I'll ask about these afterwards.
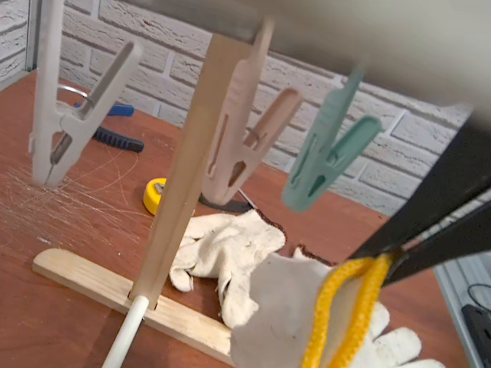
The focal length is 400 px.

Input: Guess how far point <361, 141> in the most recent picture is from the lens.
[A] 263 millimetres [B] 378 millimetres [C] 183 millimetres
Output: [C] 183 millimetres
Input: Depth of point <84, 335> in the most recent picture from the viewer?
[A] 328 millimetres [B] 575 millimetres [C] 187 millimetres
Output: [A] 328 millimetres
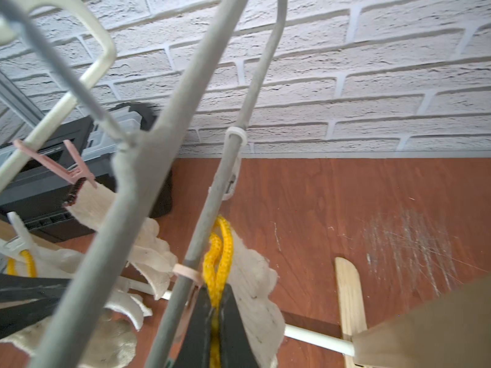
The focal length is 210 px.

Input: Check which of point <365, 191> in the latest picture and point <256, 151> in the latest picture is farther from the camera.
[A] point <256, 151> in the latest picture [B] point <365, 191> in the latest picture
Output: [A] point <256, 151> in the latest picture
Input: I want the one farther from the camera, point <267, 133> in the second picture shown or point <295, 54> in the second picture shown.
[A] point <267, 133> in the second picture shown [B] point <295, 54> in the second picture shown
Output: [A] point <267, 133> in the second picture shown
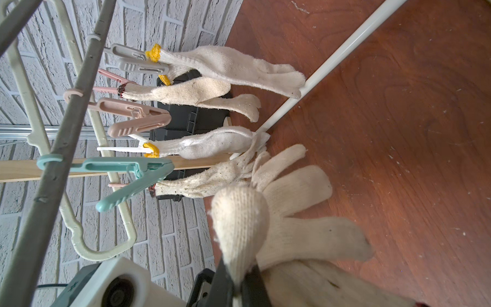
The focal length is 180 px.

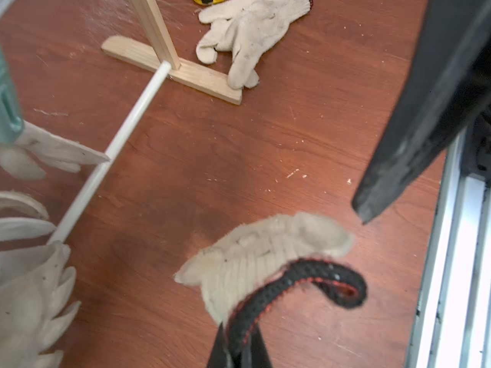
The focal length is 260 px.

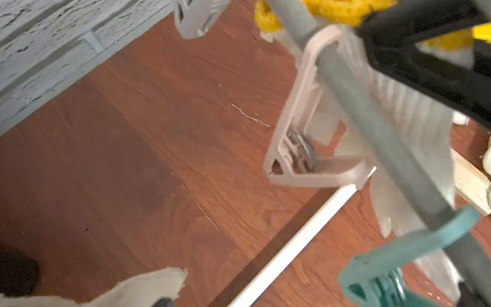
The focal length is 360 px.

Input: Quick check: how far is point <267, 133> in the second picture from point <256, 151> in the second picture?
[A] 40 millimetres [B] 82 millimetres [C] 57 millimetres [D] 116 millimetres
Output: [C] 57 millimetres
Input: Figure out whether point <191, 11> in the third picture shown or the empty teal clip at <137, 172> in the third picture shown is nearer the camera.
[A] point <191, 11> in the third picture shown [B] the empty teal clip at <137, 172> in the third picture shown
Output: [B] the empty teal clip at <137, 172> in the third picture shown
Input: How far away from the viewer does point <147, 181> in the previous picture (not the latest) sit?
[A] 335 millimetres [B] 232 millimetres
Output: [A] 335 millimetres
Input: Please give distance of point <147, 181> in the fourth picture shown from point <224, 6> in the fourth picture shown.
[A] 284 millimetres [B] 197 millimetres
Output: [A] 284 millimetres
